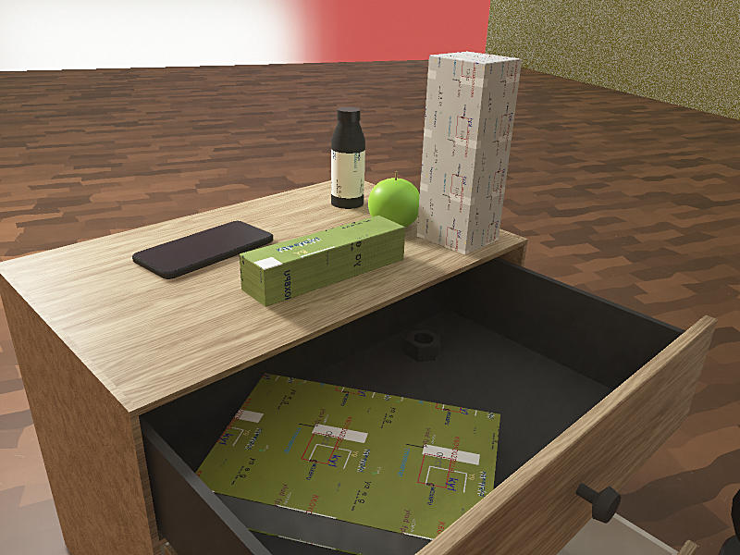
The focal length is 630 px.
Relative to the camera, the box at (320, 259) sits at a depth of 0.616 metres.
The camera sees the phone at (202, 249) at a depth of 0.687 metres.
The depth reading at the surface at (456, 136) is 0.673 metres.
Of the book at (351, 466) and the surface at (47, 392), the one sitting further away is the surface at (47, 392).
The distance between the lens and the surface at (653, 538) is 0.738 metres.
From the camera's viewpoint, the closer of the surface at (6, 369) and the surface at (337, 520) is the surface at (337, 520).
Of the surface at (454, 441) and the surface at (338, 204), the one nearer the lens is the surface at (454, 441).
